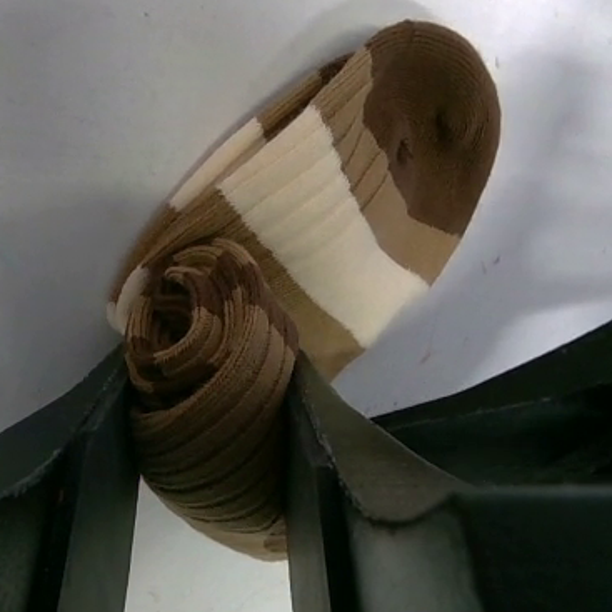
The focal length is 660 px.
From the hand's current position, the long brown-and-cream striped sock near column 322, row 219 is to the right.
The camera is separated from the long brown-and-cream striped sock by 150 millimeters.
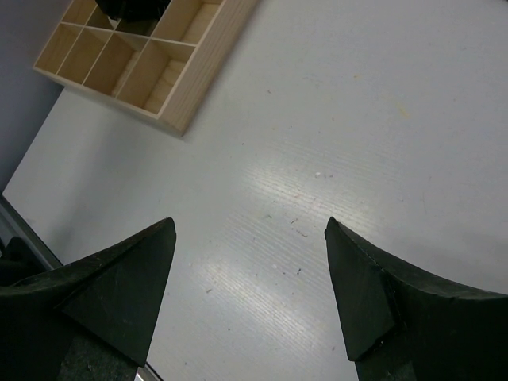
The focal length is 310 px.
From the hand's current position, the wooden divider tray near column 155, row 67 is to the left.
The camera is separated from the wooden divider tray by 492 millimeters.
